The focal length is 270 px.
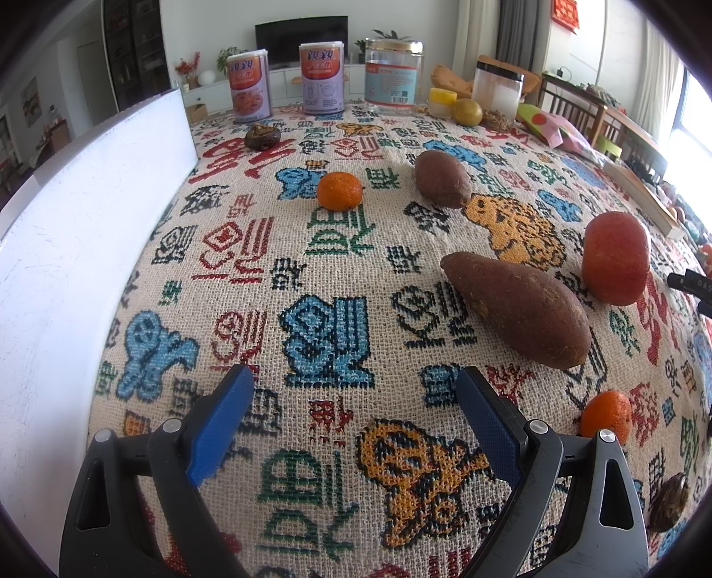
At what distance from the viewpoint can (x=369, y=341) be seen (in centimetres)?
13.0

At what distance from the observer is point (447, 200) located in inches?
7.03

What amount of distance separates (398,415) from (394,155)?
239 millimetres

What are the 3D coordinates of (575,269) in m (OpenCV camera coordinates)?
(0.174, -0.019, 0.162)

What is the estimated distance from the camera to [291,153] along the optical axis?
0.260m

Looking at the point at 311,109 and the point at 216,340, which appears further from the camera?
the point at 311,109

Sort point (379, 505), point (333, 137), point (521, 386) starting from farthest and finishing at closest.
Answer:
point (333, 137), point (521, 386), point (379, 505)

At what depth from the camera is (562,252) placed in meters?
0.172

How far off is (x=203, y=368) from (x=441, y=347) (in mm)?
118

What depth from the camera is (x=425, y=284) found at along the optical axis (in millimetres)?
151

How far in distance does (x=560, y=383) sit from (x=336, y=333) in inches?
4.88

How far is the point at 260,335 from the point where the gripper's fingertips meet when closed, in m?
0.048

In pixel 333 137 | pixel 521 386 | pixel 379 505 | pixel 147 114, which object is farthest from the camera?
pixel 333 137

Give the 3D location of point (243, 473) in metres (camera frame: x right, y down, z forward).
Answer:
(-0.045, 0.074, 0.090)

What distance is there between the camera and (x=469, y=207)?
0.201m

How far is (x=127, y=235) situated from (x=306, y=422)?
18.1cm

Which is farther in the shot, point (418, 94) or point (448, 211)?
point (418, 94)

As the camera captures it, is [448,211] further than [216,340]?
Yes

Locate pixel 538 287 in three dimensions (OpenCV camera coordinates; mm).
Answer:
(84, -3, 104)

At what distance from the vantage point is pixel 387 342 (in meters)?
0.130

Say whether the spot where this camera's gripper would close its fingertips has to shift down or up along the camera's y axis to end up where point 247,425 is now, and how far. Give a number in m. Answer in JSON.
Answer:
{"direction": "down", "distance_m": 0.022}

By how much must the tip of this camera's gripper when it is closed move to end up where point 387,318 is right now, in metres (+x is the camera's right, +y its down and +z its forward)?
(0.018, -0.022, 0.007)

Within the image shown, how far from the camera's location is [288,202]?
20.1 cm

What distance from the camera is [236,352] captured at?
12.5 centimetres

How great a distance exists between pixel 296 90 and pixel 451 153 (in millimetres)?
2604

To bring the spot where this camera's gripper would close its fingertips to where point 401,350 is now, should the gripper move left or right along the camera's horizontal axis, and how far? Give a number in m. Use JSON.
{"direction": "right", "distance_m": 0.023}

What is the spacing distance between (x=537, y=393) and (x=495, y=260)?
0.072 m
